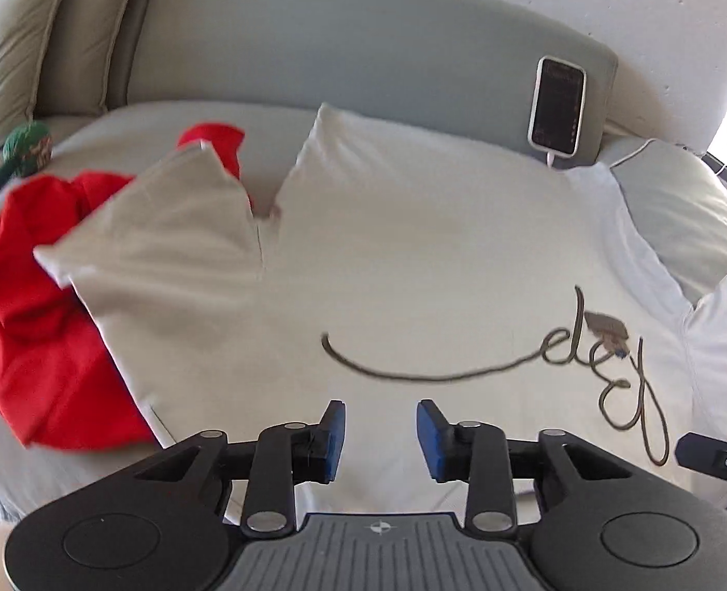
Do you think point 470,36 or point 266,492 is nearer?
point 266,492

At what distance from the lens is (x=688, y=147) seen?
0.581 m

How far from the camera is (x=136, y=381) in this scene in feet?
0.529

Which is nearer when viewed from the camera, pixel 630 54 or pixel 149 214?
pixel 149 214

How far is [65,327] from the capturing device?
0.183 m

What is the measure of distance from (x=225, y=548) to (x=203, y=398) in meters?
0.139

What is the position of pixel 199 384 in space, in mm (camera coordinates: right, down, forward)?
(-84, 44, 180)

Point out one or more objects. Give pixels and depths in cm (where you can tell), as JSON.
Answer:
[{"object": "red garment", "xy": [41, 326]}, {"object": "white T-shirt", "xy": [430, 264], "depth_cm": 31.2}, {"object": "backrest", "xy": [352, 56], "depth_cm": 52.3}, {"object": "phone", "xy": [558, 106], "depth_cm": 49.0}, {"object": "green toy", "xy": [28, 147]}]

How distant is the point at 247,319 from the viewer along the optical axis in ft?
0.719

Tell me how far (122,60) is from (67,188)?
1.845ft

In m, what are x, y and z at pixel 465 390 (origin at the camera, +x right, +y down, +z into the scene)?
(0.060, 0.057, 0.219)

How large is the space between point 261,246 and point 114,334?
5.28 inches

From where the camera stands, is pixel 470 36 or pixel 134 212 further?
pixel 470 36

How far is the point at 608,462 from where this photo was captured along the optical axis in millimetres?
71

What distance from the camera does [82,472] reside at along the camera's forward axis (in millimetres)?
148

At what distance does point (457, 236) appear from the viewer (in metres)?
0.350

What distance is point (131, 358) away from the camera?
16.7cm
